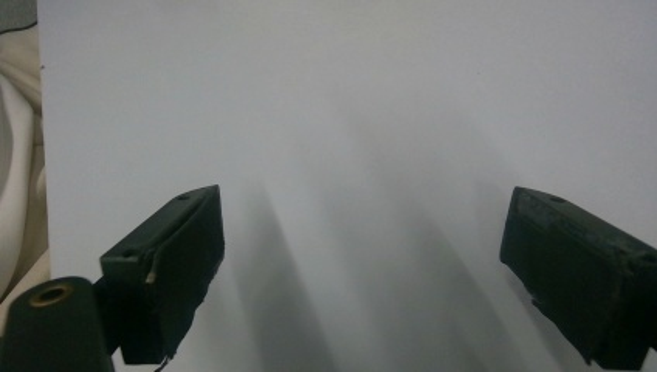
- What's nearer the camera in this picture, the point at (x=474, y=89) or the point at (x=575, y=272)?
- The point at (x=575, y=272).
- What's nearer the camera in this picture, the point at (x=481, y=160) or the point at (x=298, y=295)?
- The point at (x=298, y=295).
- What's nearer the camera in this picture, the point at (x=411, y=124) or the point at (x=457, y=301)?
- The point at (x=457, y=301).
